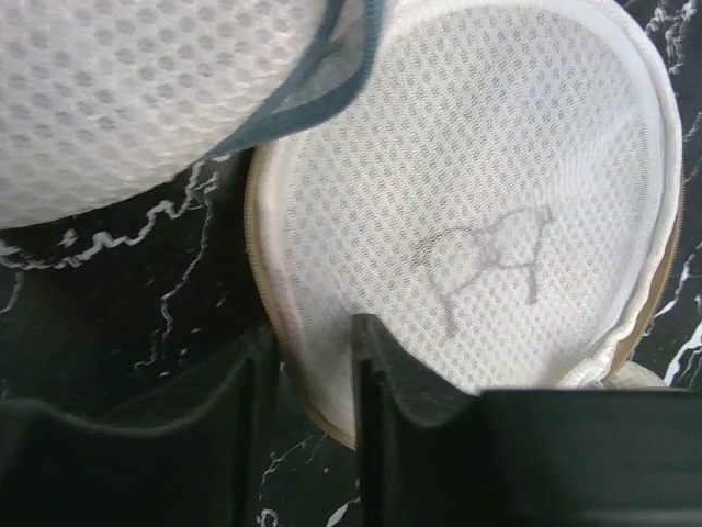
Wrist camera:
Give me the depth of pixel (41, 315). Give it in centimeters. ~12.4 cm
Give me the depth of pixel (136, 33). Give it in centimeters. ~7.8 cm
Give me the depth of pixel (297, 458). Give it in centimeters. ~17.1 cm
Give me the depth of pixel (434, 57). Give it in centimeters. ~13.5 cm
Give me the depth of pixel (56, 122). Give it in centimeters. ~7.9 cm
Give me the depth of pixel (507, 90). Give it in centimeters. ~14.6 cm
